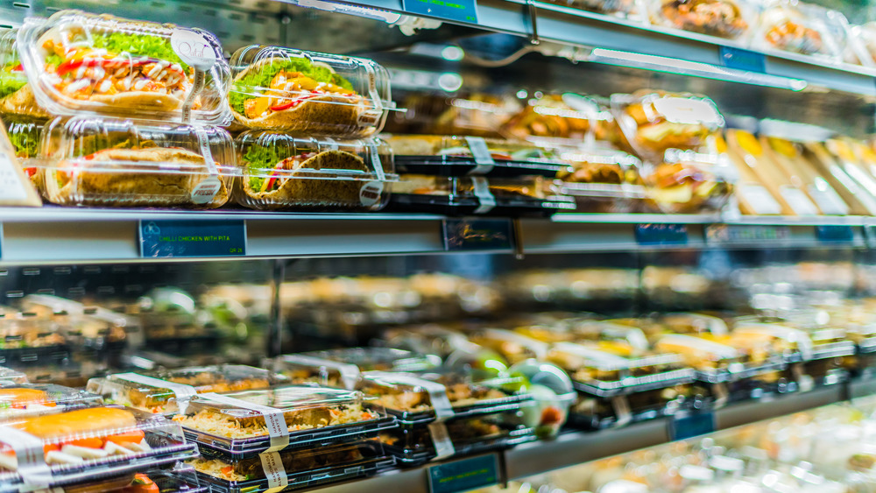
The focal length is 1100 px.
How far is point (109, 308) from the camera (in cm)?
120.8
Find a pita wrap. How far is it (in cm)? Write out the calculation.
Pixel: (130, 180)
Edges: (45, 182), (222, 182)
Size in pixels = 222 − 45 = 177 px
Actual size ≈ 14.0 cm
Depth = focal length × actual size ÷ size in pixels = 1100 × 14.0 ÷ 177 = 87.0 cm
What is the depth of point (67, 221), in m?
0.822
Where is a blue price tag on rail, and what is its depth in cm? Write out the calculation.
Pixel: (193, 238)
Edges: (140, 238), (245, 238)
Size in pixels = 245 − 140 = 105 px
Actual size ≈ 8.4 cm
Depth = focal length × actual size ÷ size in pixels = 1100 × 8.4 ÷ 105 = 88.0 cm
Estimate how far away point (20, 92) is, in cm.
89.5
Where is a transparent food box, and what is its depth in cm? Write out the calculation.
Pixel: (280, 419)
Edges: (175, 420), (391, 417)
Size in pixels = √((391 − 175)² + (420 − 417)²) = 216 px
Actual size ≈ 18.2 cm
Depth = focal length × actual size ÷ size in pixels = 1100 × 18.2 ÷ 216 = 92.7 cm
